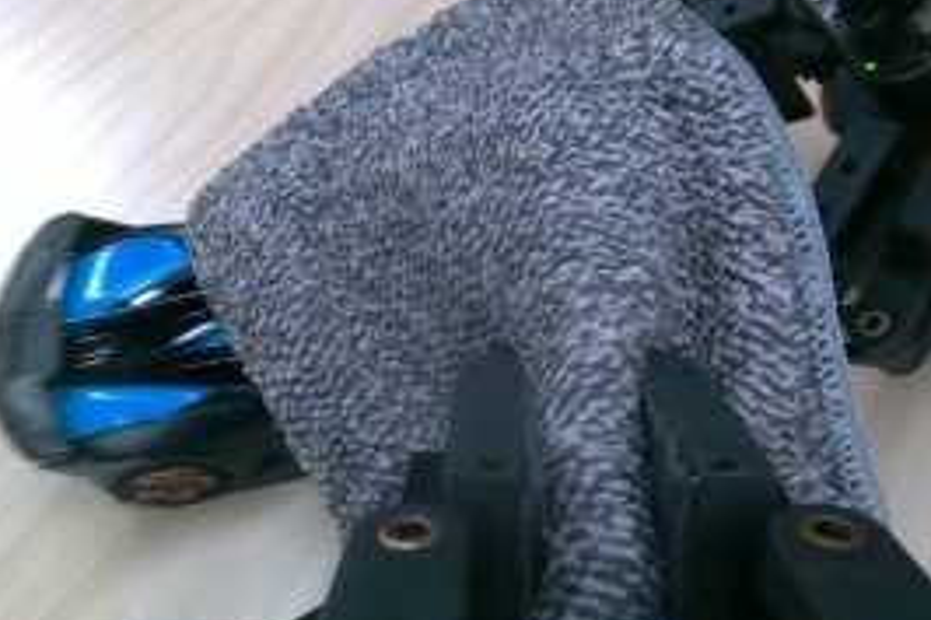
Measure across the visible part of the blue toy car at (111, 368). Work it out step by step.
Physical size: about 7.2 cm
Edges: (43, 228), (177, 501)
Size in pixels = sqrt((177 - 43)^2 + (501 - 228)^2) = 304 px
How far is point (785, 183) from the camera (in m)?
0.10
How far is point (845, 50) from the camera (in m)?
0.15
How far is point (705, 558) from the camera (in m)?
0.07
